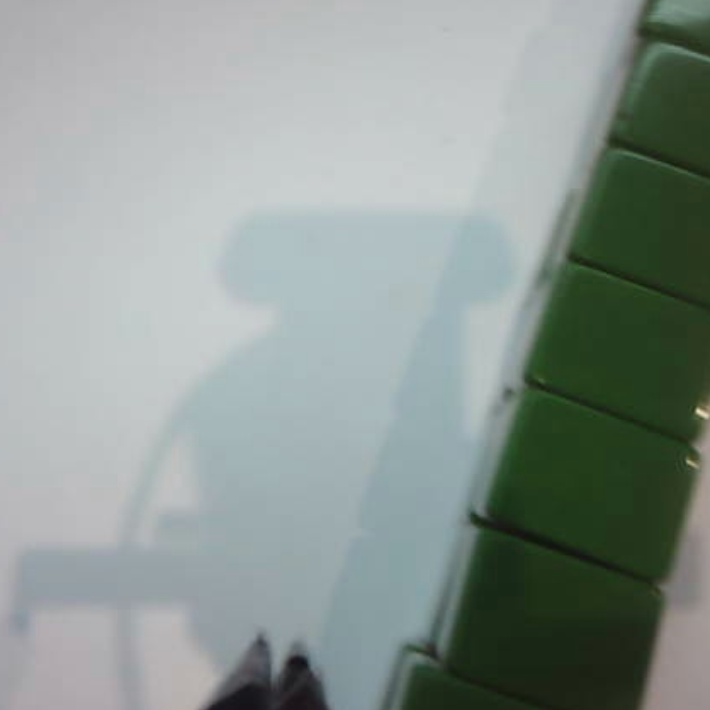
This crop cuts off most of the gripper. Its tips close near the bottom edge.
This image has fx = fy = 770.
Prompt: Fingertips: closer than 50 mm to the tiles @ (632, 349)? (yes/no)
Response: No.

